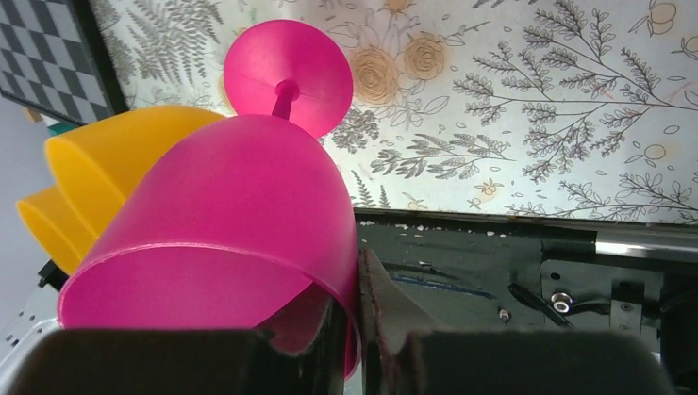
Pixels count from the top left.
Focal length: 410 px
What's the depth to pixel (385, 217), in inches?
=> approx. 13.8 inches
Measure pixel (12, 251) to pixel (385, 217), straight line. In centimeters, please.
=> approx. 70.8 centimeters
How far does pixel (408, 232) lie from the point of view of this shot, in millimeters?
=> approx. 338 millimeters
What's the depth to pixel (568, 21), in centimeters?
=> approx. 20.5 centimeters
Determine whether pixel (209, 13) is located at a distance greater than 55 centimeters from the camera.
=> no
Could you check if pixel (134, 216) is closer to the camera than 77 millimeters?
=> no
